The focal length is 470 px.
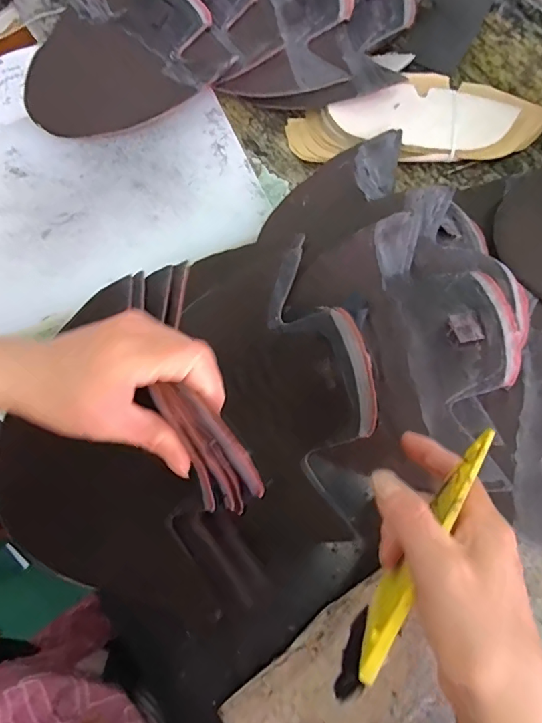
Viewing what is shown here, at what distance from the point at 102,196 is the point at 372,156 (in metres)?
0.234

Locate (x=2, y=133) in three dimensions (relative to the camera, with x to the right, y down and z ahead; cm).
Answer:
(-24.2, -20.6, 41.7)

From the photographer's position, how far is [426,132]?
0.398m

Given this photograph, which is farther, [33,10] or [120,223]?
[33,10]

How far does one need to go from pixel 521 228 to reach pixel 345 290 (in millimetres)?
166

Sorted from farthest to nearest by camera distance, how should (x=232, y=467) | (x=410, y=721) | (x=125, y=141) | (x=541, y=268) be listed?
(x=125, y=141) → (x=541, y=268) → (x=410, y=721) → (x=232, y=467)

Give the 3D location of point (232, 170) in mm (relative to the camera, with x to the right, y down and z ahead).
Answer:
(-33, -164, 394)

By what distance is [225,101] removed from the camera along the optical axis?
44.4 centimetres

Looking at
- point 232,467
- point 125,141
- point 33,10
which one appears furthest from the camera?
point 33,10

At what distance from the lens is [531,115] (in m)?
0.401

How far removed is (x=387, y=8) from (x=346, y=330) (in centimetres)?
32.3

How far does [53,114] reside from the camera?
0.416 m

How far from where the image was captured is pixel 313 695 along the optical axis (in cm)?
28.1

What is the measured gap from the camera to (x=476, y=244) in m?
0.362

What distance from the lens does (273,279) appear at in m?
0.341

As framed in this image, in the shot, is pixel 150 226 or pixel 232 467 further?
pixel 150 226

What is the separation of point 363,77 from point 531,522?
1.239 ft

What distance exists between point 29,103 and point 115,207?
0.145 meters

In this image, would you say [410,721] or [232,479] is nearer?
[232,479]

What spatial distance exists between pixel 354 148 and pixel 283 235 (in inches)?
4.43

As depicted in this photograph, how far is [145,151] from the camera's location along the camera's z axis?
40.0cm

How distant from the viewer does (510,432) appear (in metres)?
0.303

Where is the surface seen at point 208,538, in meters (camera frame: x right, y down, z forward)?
(-0.037, 0.106, 0.284)
